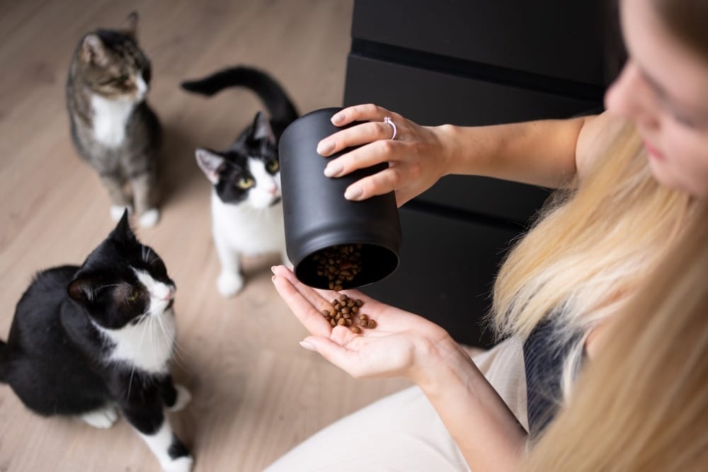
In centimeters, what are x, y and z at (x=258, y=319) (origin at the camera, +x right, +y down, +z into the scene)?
(-23, 20, 141)

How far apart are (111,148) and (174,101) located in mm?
465

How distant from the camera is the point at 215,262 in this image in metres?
1.49

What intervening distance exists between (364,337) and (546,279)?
0.24 metres

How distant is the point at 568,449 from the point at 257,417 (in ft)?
2.63

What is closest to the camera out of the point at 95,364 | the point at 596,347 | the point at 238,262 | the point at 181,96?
the point at 596,347

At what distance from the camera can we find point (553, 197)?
0.89 meters

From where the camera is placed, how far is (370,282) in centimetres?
75

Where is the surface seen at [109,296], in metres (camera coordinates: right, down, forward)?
(-0.38, 0.09, 0.89)

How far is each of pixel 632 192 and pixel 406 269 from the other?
653 millimetres

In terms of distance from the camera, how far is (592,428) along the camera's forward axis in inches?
22.8

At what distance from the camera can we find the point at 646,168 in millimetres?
640

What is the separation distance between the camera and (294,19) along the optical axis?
83.8 inches

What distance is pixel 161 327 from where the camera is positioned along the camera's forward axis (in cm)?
103

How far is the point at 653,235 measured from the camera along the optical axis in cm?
64

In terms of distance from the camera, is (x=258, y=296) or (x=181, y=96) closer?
(x=258, y=296)

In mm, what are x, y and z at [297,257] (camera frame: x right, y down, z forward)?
(-62, 23, 625)

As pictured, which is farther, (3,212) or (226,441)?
(3,212)

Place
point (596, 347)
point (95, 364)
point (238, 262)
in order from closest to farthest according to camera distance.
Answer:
point (596, 347) < point (95, 364) < point (238, 262)

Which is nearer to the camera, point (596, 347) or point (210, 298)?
point (596, 347)

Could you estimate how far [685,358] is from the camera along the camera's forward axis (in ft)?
1.67

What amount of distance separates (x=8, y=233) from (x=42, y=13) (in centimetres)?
92

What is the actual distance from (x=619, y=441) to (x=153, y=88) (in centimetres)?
170
